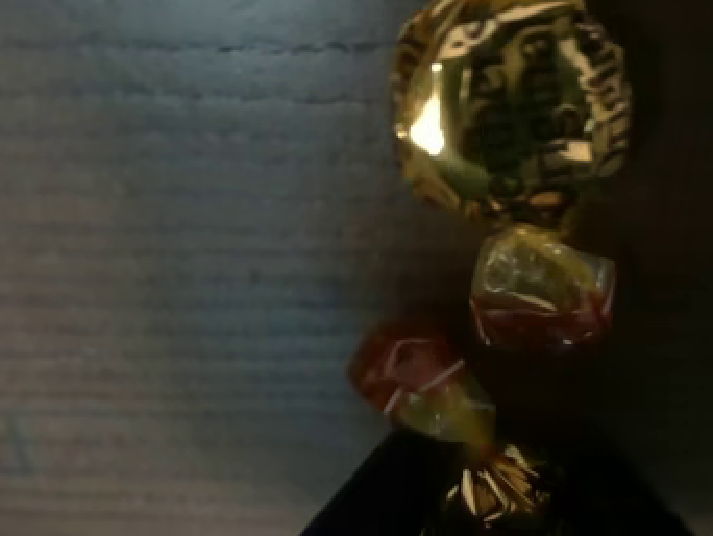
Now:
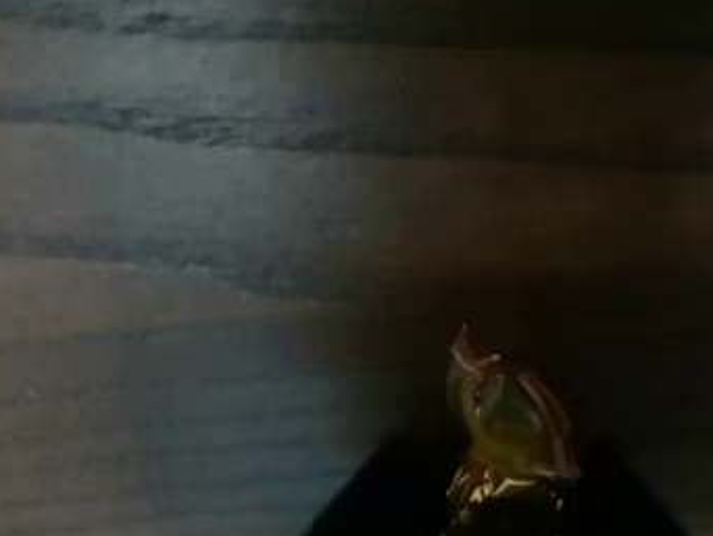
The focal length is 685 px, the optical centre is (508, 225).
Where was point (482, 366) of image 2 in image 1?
moved
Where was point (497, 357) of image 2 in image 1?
moved
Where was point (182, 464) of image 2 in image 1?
out of view
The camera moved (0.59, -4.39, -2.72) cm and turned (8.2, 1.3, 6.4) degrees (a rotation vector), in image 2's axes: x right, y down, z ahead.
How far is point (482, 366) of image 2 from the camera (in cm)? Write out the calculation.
Same point in image 1: it moved, so can't triangulate
Depth by eye ≈ 9.0 cm
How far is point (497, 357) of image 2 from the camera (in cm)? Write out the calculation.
Same point in image 1: it moved, so can't triangulate
Depth by eye ≈ 9.2 cm
